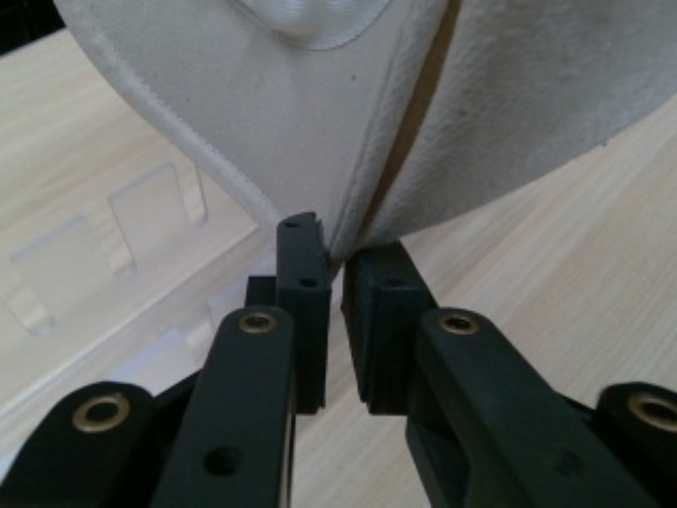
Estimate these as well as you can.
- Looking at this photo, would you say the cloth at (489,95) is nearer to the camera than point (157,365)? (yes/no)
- Yes.
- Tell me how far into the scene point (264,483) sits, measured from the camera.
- 0.047 m.
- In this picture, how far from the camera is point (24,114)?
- 0.301 m.
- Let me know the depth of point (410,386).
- 0.086 m.
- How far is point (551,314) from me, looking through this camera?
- 0.213 m.
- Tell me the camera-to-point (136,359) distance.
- 0.196 m.
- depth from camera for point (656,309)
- 0.215 m.
